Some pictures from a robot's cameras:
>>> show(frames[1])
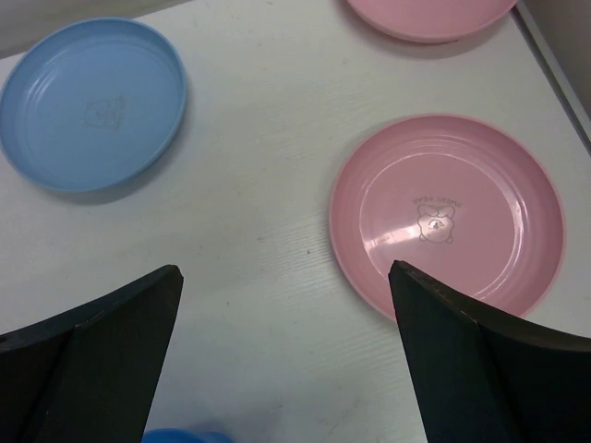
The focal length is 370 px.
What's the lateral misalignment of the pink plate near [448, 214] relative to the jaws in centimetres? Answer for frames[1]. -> right: 14.5 cm
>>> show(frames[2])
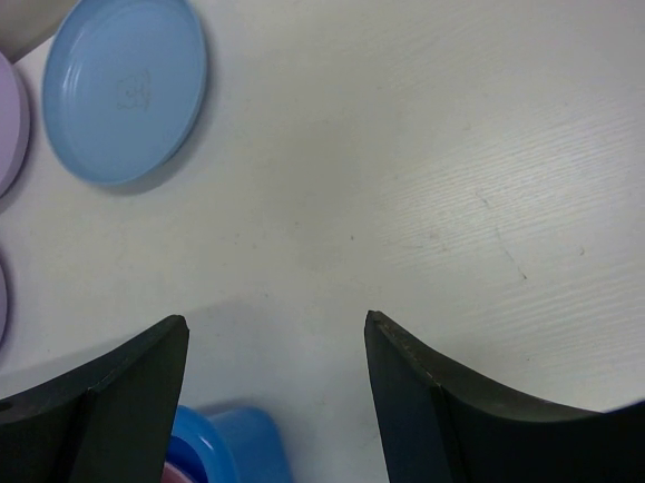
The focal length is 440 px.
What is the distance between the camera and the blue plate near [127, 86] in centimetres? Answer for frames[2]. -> 42.7 cm
